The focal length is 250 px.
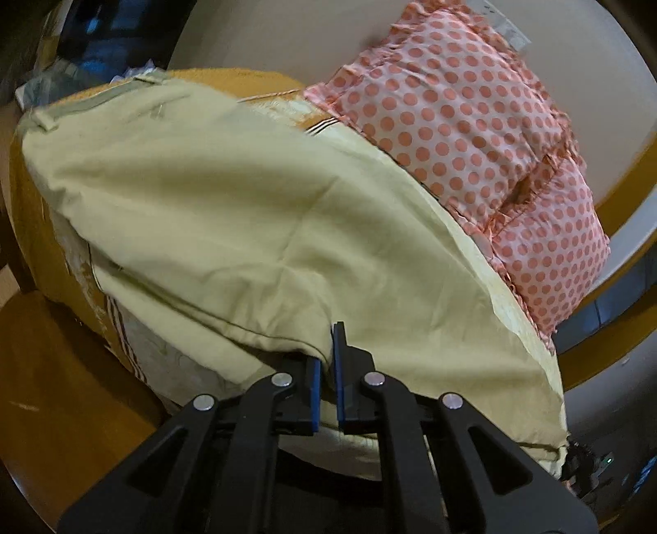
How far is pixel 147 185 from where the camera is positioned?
0.12 m

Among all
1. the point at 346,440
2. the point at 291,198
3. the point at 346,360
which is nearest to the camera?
the point at 346,360

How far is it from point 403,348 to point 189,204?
0.545 feet

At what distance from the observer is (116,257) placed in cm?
8.7

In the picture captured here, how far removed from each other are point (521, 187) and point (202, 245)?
0.72 meters

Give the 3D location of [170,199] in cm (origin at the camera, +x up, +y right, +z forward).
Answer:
(4.0, -9.1, 12.1)

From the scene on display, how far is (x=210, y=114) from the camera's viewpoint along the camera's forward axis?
171 mm

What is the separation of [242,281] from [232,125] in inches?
5.83

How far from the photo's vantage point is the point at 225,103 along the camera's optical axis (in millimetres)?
197

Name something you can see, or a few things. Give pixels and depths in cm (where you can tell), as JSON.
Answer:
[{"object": "waistband", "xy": [102, 97]}, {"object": "khaki pants", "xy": [229, 214], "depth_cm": 14.0}]

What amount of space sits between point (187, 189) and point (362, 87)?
44.7 cm

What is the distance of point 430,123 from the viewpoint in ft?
1.32

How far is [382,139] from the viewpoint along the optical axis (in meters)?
0.44

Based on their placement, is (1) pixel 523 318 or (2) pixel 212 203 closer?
(2) pixel 212 203

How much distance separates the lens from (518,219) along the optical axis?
490 millimetres

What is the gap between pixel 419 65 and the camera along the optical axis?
0.36 metres

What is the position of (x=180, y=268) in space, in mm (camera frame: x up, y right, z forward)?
(1, -67, 100)
